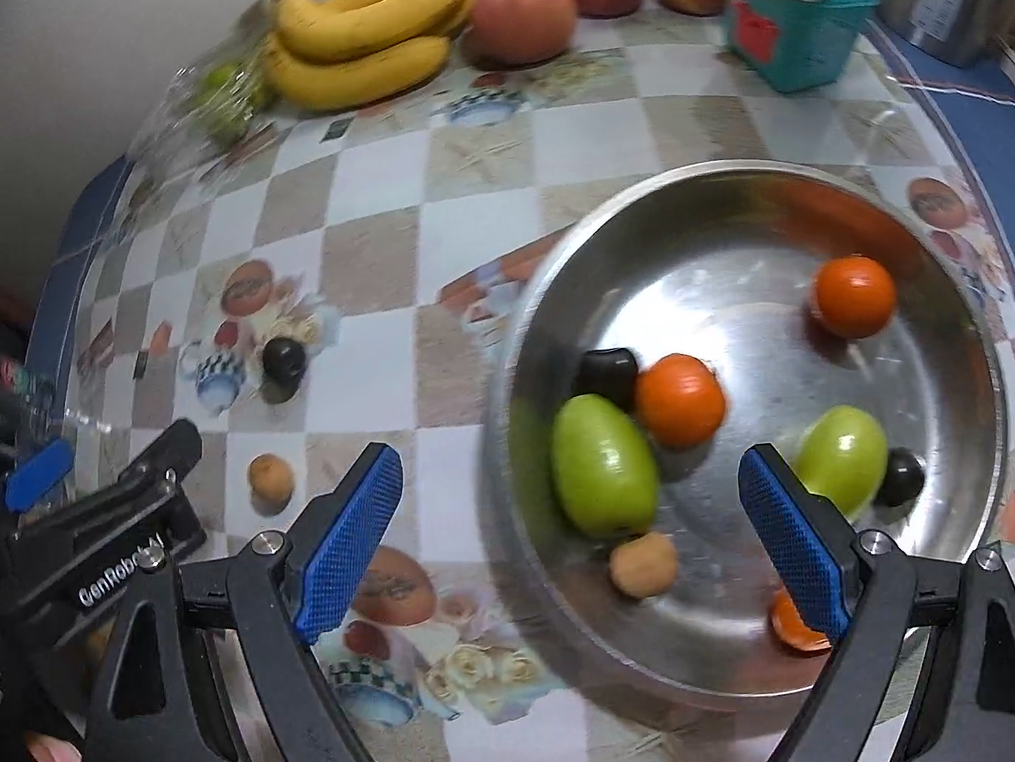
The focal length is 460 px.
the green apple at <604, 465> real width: 4 centimetres
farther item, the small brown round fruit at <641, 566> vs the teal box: the teal box
